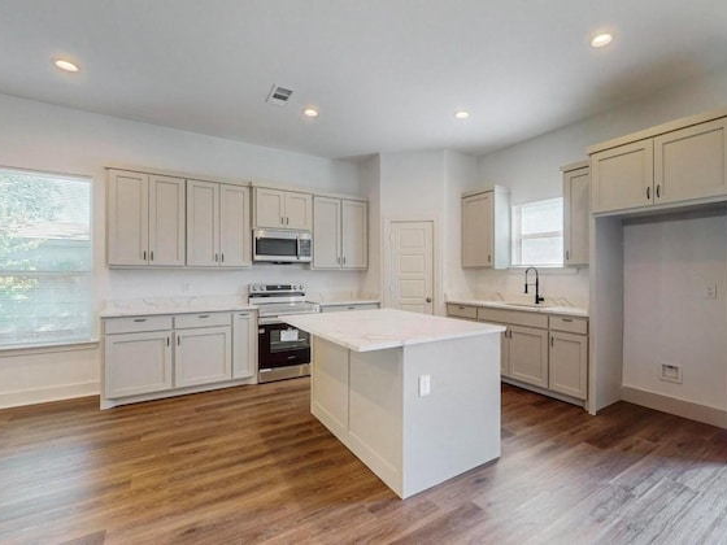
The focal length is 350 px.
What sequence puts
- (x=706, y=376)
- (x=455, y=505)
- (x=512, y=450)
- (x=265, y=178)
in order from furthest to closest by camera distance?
(x=265, y=178)
(x=706, y=376)
(x=512, y=450)
(x=455, y=505)

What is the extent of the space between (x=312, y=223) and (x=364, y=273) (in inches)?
43.7

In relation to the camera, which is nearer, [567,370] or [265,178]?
[567,370]

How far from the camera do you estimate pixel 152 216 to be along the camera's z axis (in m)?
3.83

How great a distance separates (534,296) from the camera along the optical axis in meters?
4.33

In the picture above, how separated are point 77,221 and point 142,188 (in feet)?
2.45

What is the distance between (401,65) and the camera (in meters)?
2.87

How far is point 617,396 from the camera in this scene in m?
3.48

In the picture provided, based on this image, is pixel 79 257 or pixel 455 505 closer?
pixel 455 505

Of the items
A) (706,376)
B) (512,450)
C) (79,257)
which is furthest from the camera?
(79,257)

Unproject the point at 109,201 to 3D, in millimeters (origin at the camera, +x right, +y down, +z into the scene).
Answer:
(-2633, -734, 3629)

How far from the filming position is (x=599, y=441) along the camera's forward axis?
2.68 m

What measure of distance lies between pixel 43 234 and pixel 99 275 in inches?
24.8

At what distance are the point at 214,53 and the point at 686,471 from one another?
14.4 feet

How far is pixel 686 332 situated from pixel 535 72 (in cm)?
263

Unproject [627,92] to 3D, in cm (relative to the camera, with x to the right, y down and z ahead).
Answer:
(244, -166, 327)

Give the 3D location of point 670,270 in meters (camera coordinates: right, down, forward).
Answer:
(2.77, -0.02, 3.20)

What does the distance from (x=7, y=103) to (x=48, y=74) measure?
2.80 ft

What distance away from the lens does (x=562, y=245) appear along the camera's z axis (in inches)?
158

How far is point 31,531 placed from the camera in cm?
175

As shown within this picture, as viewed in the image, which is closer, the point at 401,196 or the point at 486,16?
the point at 486,16

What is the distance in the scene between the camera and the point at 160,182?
3863mm

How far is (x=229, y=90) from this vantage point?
324 cm
